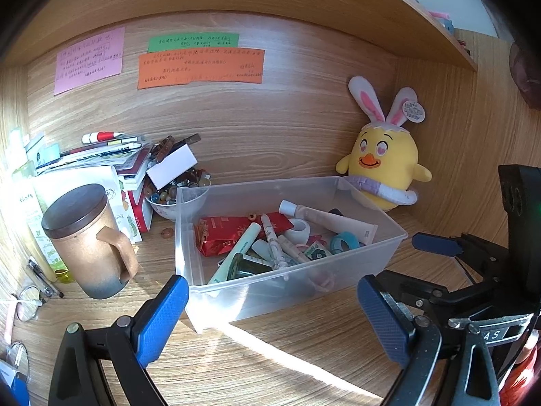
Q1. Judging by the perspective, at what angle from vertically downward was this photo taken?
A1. Roughly 58°

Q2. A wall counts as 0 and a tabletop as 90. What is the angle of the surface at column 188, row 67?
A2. Roughly 0°

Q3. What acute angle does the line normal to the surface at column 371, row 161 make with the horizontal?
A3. Roughly 20°

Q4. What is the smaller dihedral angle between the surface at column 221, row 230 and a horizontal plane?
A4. Roughly 8°

